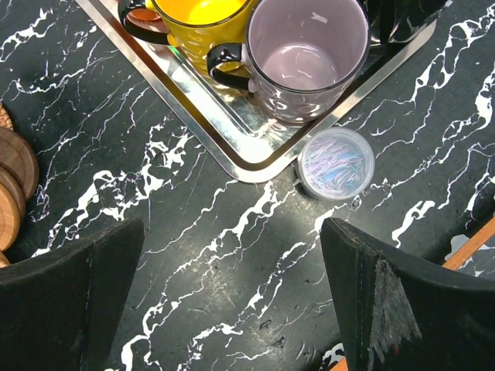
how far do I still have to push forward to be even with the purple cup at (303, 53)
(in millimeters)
204 millimeters
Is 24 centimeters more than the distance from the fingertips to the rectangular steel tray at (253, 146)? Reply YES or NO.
YES
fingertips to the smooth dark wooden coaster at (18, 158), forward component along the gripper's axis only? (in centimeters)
14.0 centimeters
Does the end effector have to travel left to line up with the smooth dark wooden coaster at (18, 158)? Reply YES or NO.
YES
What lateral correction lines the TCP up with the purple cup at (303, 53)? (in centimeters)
6.5 centimeters right
